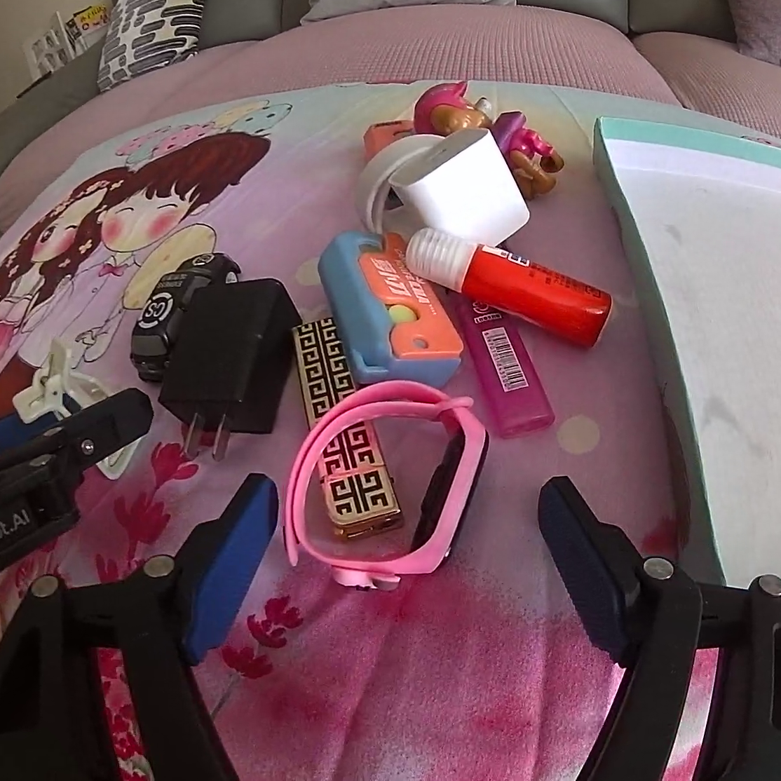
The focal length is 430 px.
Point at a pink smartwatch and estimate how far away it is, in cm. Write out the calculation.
Location: (452, 484)
Edge pixels: (298, 454), (465, 511)
Span in pixels = sqrt((465 - 298)^2 + (511 - 454)^2) = 176 px
Physical span ≈ 4.6 cm
Depth = focal length * physical span / span in pixels = 430 * 4.6 / 176 = 11.2 cm
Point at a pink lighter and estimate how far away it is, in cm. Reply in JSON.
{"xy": [510, 387], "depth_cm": 13.5}
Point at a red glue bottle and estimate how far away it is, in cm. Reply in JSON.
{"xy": [554, 301], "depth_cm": 13.3}
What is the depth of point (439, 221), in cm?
14.8
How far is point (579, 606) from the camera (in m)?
0.073
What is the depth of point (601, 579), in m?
0.068
